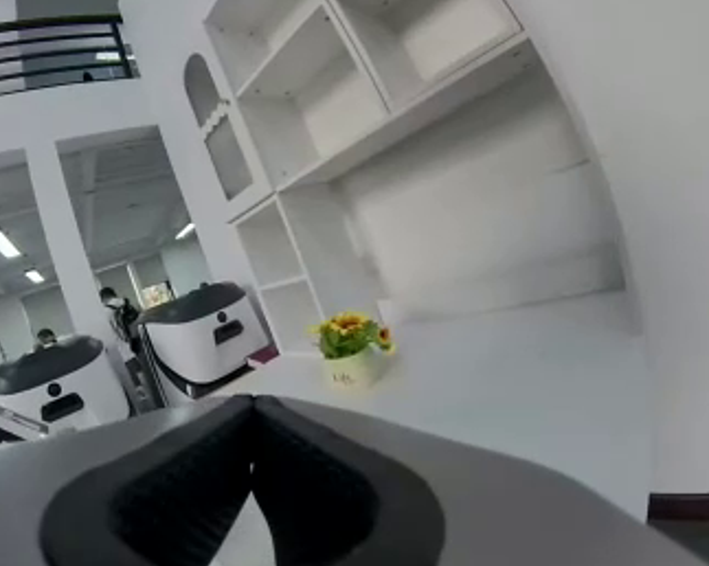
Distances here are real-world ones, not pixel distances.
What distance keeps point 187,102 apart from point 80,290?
1.397 meters

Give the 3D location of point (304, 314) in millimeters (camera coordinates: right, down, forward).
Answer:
(-182, 119, 1222)

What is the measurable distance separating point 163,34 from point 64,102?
2.788ft

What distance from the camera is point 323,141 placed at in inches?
40.14

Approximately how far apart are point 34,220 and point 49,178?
1957 mm

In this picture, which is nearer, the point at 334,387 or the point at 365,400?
the point at 365,400

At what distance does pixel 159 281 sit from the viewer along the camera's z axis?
15.148ft

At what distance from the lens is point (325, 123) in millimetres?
987

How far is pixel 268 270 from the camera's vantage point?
113.5 cm

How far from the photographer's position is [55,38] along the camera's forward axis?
57.31 inches

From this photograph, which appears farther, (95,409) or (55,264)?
(55,264)

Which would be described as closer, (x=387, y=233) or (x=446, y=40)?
(x=446, y=40)

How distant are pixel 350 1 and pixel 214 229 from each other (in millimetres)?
1559

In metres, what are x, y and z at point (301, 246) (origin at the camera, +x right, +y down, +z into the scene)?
(-0.145, -0.101, 0.919)

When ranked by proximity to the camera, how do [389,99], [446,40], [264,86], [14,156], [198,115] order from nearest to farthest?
[389,99]
[446,40]
[264,86]
[198,115]
[14,156]

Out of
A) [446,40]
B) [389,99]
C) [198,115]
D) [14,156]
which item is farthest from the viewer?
[14,156]

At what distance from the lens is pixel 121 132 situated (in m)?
1.760

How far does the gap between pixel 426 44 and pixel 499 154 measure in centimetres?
32.5

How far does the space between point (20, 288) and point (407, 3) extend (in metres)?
5.625

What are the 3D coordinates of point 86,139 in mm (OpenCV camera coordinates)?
(-1760, -958, 1603)

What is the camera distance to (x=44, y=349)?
89.8 centimetres

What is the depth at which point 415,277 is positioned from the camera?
1065 millimetres

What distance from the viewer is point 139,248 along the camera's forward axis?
13.647ft
